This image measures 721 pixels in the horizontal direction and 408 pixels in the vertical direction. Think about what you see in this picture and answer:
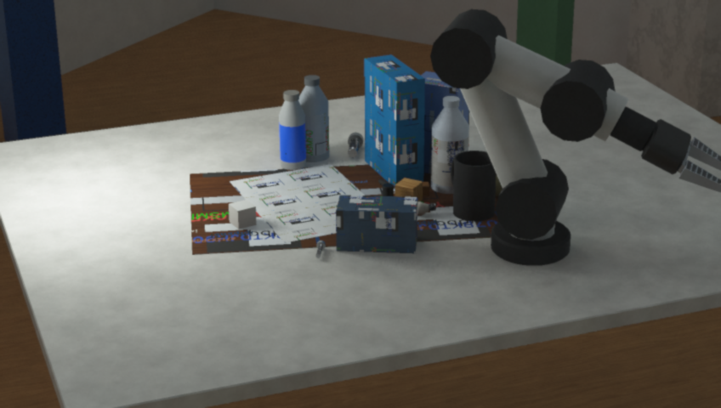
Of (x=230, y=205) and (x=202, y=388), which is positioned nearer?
(x=202, y=388)

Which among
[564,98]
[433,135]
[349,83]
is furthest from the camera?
[349,83]

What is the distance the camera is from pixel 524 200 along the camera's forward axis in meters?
2.37

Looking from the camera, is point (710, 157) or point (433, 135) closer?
point (710, 157)

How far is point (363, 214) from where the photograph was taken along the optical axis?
95.79 inches

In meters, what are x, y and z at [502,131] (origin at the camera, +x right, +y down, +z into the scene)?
(0.233, -0.120, 2.358)

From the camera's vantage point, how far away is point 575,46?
5.66 meters

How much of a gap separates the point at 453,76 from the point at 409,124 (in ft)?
1.14

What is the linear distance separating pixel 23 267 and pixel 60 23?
333.4 centimetres

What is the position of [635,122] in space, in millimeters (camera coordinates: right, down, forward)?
(441, -130, 2299)

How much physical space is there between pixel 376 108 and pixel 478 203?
0.31m

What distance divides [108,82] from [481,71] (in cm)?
347.8

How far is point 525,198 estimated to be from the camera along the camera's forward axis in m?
2.37

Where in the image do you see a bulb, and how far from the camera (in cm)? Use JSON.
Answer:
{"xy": [425, 208], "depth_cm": 258.6}

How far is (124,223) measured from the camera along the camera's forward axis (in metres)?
2.57

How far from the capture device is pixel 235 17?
6366mm

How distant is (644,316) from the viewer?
228.5 cm

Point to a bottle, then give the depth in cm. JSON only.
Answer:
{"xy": [447, 144], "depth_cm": 264.7}

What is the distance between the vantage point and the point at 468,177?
8.339 feet
